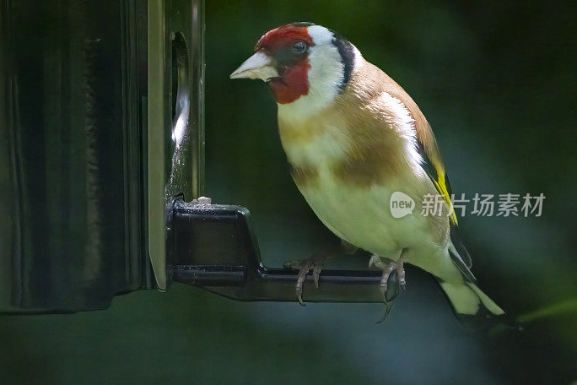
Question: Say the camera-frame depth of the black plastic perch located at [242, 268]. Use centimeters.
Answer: 32.1cm

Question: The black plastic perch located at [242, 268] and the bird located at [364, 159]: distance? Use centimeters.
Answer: 5.2cm

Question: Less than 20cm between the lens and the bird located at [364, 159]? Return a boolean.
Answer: false

